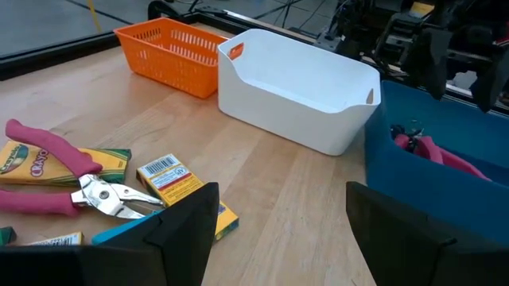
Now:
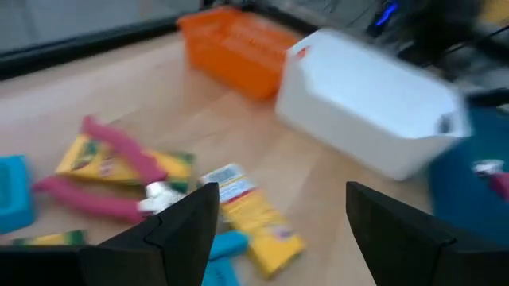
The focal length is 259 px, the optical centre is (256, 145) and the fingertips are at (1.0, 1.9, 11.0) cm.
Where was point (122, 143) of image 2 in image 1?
[49, 143]
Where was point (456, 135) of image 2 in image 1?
[374, 104]
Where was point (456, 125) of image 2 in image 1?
[375, 95]
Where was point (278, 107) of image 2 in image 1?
[219, 101]
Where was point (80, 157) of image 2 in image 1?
[10, 161]
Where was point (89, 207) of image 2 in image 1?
[18, 206]
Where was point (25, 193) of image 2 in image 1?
out of view
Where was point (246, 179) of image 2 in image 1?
[184, 166]
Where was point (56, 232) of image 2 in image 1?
out of view
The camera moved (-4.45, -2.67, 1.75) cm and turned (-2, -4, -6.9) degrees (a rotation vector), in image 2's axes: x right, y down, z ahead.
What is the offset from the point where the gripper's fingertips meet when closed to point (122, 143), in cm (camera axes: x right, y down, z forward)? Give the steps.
Match in image 1: (49, 143)
Lens distortion: small
Without the rotation = (49, 143) rotated by (2, 4, 6.9) degrees = (79, 112)
Parallax in x = 79 - 122 = -43 px
Pixels from centre = 79 - 256 = -177 px
Depth = (focal length · move right - pixels from centre · move ahead) / parallax = (259 · (-4.45) - (-177) · 1.75) / (-43) = (-1152.55 - (-309.75)) / (-43) = -842.8 / (-43) = 19.6 cm
Right of the camera = (x - centre x) · depth / focal length = (122 - 256) · 19.6 / 259 = -10.1 cm
Down from the camera = (y - centre y) · depth / focal length = (143 - 145) · 19.6 / 259 = -0.2 cm
From the fingertips = (right, down, depth) - fingertips = (-10.1, -0.2, 19.6) - (1.0, 1.9, 11.0) = (-11.1, -2.1, 8.6) cm
Is that point where the fingertips would close? no
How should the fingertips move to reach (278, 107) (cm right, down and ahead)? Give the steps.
Match in image 1: (219, 101)
Lens distortion: small
Without the rotation = (219, 101) rotated by (2, 4, 6.9) degrees = (243, 89)
Parallax in x = 243 - 278 = -35 px
Pixels from centre = 243 - 256 = -13 px
Depth = (focal length · move right - pixels from centre · move ahead) / parallax = (259 · (-4.45) - (-13) · 1.75) / (-35) = (-1152.55 - (-22.75)) / (-35) = -1129.8 / (-35) = 32.3 cm
Right of the camera = (x - centre x) · depth / focal length = (278 - 256) · 32.3 / 259 = 2.7 cm
Down from the camera = (y - centre y) · depth / focal length = (107 - 145) · 32.3 / 259 = -4.7 cm
From the fingertips = (right, down, depth) - fingertips = (2.7, -4.7, 32.3) - (1.0, 1.9, 11.0) = (1.7, -6.6, 21.3) cm
Is that point where the fingertips would close? no
